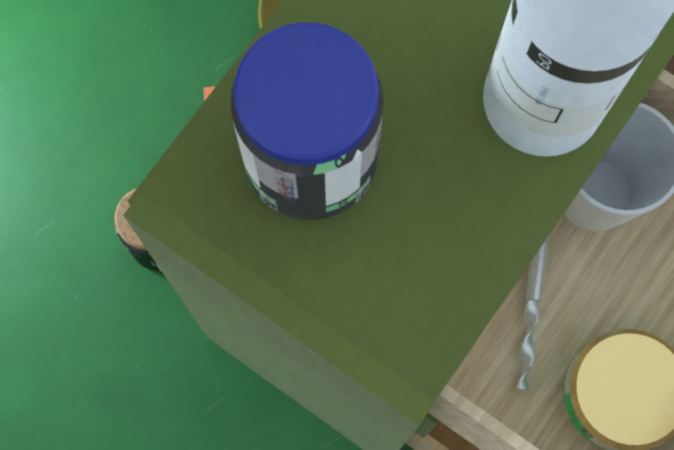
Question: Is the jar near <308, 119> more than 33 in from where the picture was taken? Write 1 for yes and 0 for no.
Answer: 0

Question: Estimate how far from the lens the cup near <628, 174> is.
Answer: 36.6 in

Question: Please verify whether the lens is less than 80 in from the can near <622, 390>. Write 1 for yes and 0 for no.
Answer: 1

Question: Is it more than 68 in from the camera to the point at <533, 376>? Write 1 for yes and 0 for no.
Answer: 0

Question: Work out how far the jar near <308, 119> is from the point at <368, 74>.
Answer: 1.6 in

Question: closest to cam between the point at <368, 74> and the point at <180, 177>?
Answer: the point at <368, 74>

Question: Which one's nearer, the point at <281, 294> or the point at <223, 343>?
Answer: the point at <281, 294>

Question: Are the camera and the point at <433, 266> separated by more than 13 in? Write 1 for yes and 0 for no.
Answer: 1

